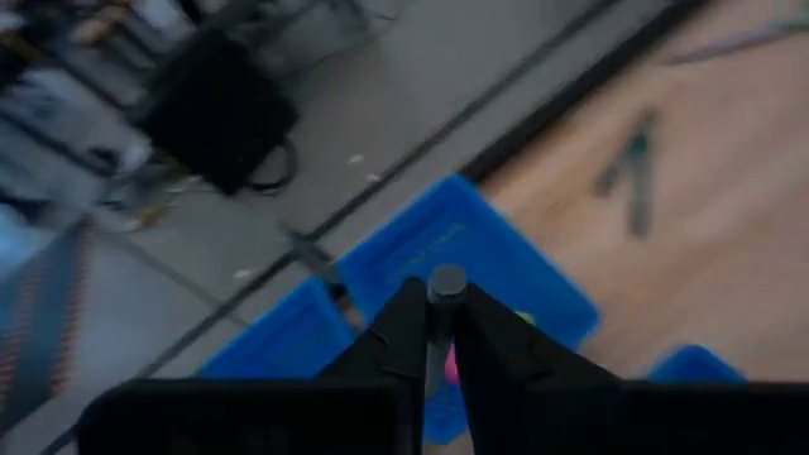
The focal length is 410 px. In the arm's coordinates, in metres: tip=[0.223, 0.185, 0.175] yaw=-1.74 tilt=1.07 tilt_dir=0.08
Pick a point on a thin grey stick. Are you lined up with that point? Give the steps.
Thin grey stick: at (444, 290)
Where the gripper would land if lowered vertically: (554, 439)
Error right in the picture: about 0.006 m (as if seen from straight overhead; perspective puts the point's pixel left of the landing spot)
Error up in the picture: about -0.008 m (as if seen from straight overhead; perspective puts the point's pixel above the landing spot)
Picture right, in the arm's axes = (cos(yaw), sin(yaw)) = (cos(-1.74), sin(-1.74)) = (-0.168, -0.986)
Picture up, in the arm's axes = (-sin(yaw), cos(yaw)) = (0.986, -0.168)
Move = error right * picture right + error up * picture up = 0.006 * (-0.168, -0.986) + (-0.008) * (0.986, -0.168) = (-0.009, -0.005) m
New position = tip + move = (0.223, 0.185) + (-0.009, -0.005) = (0.214, 0.180) m
Length of the move = sqrt((-0.009)^2 + (-0.005)^2) = 0.010 m
Lined up (within 0.02 m)? 0.010 < 0.02, so yes
